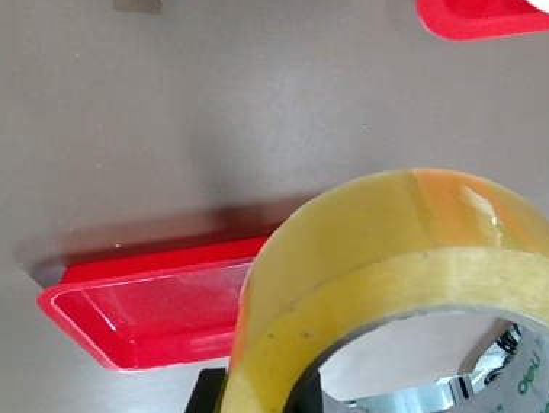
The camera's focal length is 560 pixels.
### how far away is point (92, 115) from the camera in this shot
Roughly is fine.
That's 36 centimetres.

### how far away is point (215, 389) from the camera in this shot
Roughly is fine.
That's 15 centimetres.

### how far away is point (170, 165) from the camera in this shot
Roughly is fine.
That's 41 centimetres.

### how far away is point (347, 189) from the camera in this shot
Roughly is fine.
That's 14 centimetres.

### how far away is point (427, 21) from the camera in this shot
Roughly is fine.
That's 29 centimetres.

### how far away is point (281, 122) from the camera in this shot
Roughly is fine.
That's 39 centimetres.

